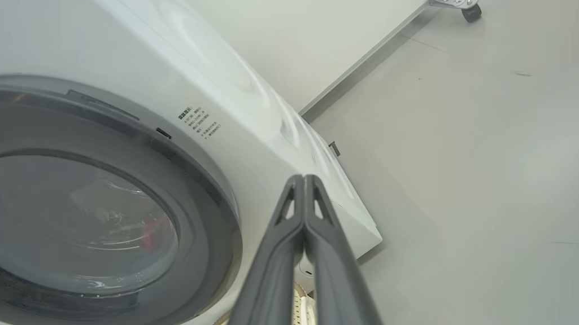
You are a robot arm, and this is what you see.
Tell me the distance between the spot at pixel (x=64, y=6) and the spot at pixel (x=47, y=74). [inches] 3.0 inches
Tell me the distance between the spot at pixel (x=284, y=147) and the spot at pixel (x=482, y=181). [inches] 14.8 inches
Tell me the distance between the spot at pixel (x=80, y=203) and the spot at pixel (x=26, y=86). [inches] 7.3 inches
